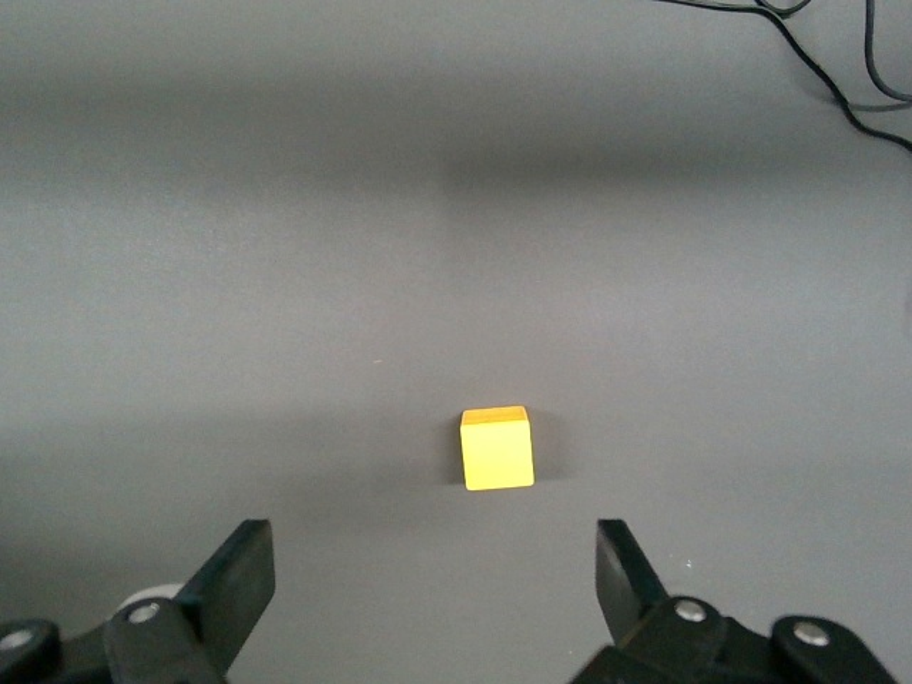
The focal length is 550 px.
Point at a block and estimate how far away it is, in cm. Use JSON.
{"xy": [498, 448], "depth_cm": 40.2}
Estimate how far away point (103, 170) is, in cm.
44.4
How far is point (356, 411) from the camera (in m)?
0.456
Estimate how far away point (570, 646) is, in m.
0.469
